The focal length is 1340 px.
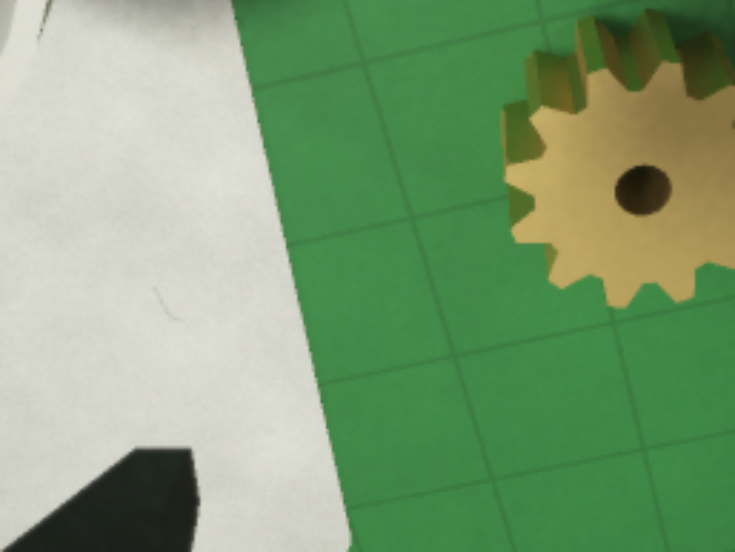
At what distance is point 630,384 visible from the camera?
0.854 feet

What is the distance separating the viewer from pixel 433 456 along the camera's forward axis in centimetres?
27.2

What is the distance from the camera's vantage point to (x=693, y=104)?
204 millimetres

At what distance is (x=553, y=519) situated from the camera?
0.915ft

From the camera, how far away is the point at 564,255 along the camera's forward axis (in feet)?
0.719

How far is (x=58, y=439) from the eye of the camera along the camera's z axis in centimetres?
27.5

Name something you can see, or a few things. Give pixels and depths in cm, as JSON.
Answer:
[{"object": "gear", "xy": [622, 132], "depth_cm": 20.7}]
